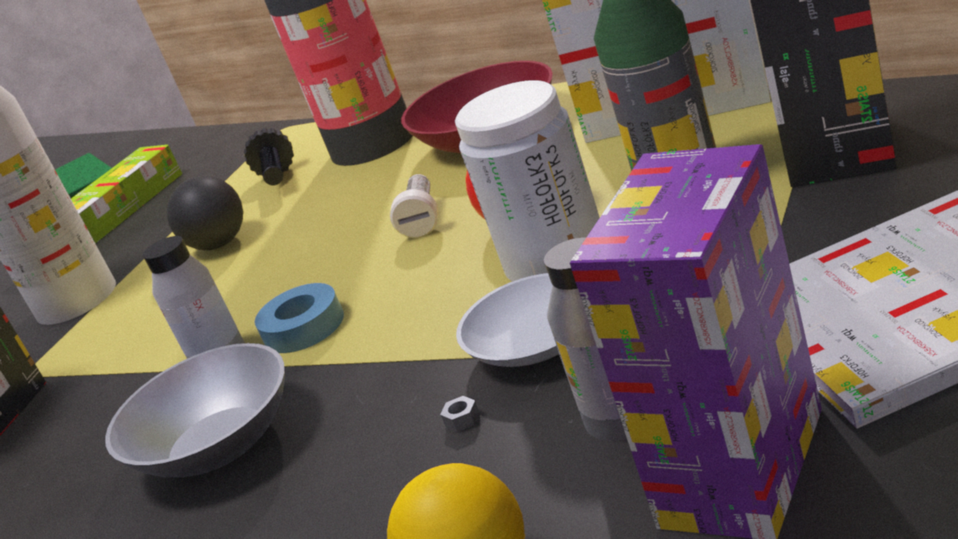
[INFO] estimated depth of the jar at (526, 174) (metres): 0.759
[INFO] depth difference (the bolt at (269, 154) farther than the bowl at (510, 324)) (metres): 0.352
[INFO] relative depth point (149, 183) wrt point (407, 466) (metres): 0.540
[INFO] distance from the bowl at (510, 324) to the jar at (526, 174) (metres): 0.100
